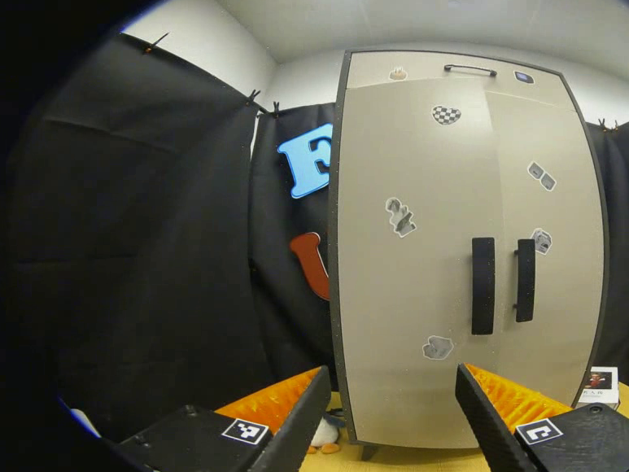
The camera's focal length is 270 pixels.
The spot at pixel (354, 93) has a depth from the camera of forty-two centimetres.
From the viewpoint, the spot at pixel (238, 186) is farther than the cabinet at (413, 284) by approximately sixty-six centimetres.
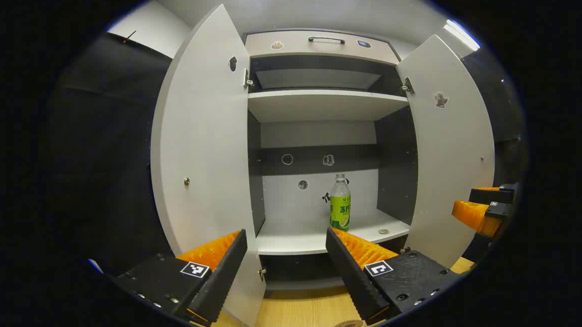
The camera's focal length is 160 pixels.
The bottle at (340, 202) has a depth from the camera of forty-one centimetres.
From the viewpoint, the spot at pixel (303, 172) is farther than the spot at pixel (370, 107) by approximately eighteen centimetres.
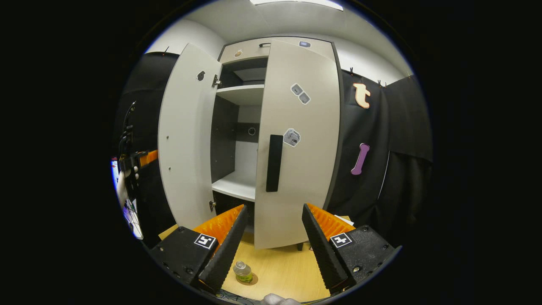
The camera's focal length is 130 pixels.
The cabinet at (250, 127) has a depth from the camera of seventy-two centimetres.
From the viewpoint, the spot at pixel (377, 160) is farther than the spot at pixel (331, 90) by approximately fifty centimetres.
